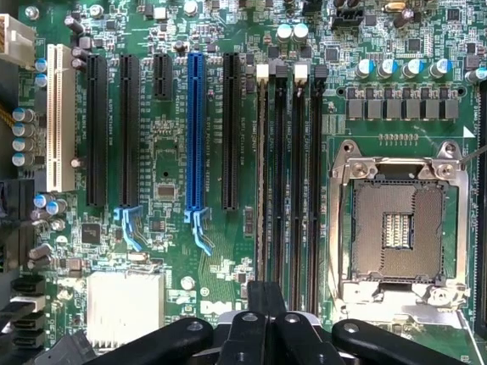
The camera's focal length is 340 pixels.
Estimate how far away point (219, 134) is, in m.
0.199
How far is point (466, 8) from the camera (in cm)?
18.6
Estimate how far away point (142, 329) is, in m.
0.196
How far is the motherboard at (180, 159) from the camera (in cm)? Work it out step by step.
Real size ≈ 27.3 cm
Endpoints: (14, 158), (484, 162)
Size in pixels = √((484 - 14)² + (162 - 158)²) = 470 px
Depth = focal length × real size / size in pixels = 340 × 27.3 / 470 = 19.7 cm
